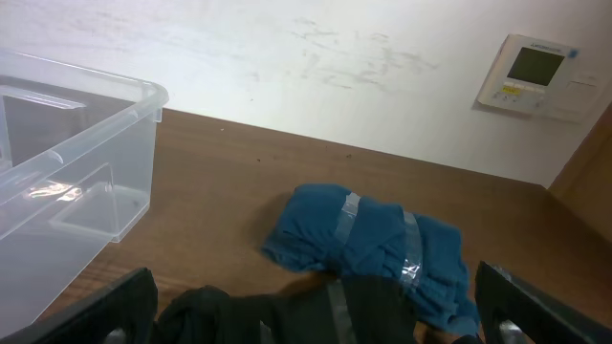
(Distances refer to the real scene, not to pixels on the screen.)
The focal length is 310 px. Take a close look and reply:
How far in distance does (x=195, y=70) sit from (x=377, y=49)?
332 mm

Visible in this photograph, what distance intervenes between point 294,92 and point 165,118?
0.792 feet

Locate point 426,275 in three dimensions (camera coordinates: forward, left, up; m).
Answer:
(0.290, -0.116, -0.098)

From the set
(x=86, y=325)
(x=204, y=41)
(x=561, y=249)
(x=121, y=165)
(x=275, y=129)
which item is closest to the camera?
(x=86, y=325)

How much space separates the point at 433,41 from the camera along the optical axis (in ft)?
1.739

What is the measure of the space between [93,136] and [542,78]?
2.209 ft

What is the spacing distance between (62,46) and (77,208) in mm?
495

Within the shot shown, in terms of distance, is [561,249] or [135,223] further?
[561,249]

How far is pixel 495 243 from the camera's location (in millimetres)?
444

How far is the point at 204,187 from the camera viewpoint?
1.353 feet

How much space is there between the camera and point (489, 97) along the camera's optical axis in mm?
568

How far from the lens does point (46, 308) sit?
0.237 meters

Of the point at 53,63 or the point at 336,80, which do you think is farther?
the point at 336,80

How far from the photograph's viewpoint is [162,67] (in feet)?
1.880

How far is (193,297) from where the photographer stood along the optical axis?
0.199 meters

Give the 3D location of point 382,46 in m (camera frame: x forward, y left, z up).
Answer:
(0.539, -0.139, 0.217)

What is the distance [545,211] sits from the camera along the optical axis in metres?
0.564
